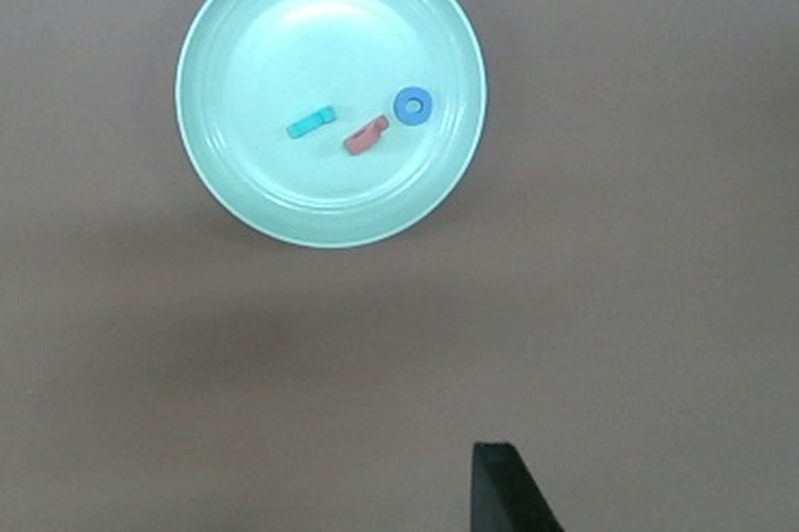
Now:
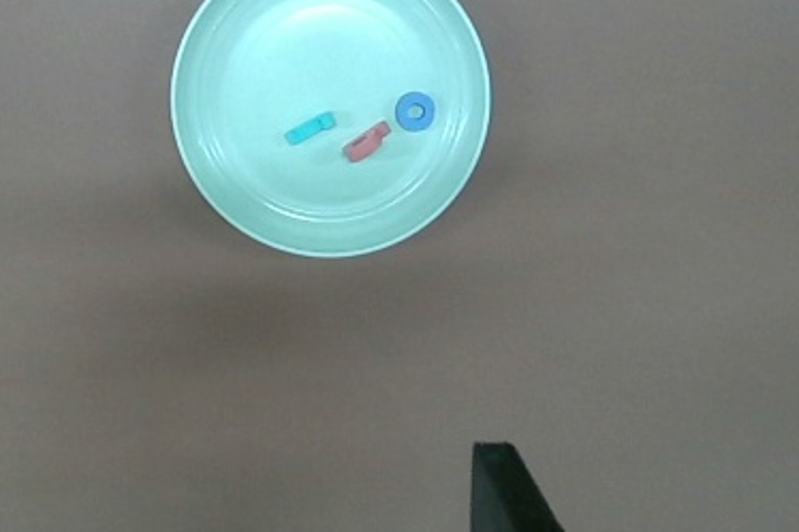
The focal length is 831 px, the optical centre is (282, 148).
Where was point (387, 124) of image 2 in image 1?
[386, 118]
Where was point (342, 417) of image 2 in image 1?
[343, 408]
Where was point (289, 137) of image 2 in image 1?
[291, 131]
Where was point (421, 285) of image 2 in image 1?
[420, 276]
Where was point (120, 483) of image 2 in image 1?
[125, 473]
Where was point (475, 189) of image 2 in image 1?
[472, 182]
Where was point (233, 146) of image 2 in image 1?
[237, 139]
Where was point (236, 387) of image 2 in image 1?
[239, 378]
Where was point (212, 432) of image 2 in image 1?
[216, 422]
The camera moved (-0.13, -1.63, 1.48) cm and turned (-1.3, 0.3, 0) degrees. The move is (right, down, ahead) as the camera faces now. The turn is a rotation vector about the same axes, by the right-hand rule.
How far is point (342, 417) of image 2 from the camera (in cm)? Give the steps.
In image 1: (343, 408)
Lens distortion: small
With the camera's turn undone = (343, 408) rotated by (1.3, -0.3, 0) degrees = (338, 387)
Shift in y = 387 - 417 = -30 px
Pixels from centre = 387 - 148 = 239 px
Depth = (focal length * move down - pixels from centre * move ahead) / shift = (831 * (-1.63) - 239 * 1.48) / (-30) = (-1354.53 - 353.72) / (-30) = -1708.25 / (-30) = 56.9 cm
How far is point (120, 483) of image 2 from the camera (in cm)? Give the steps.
In image 1: (125, 473)
Lens distortion: small
With the camera's turn undone = (125, 473) rotated by (1.3, -0.3, 0) degrees = (122, 452)
Shift in y = 452 - 483 = -31 px
Pixels from centre = 452 - 148 = 304 px
Depth = (focal length * move down - pixels from centre * move ahead) / shift = (831 * (-1.63) - 304 * 1.48) / (-31) = (-1354.53 - 449.92) / (-31) = -1804.45 / (-31) = 58.2 cm
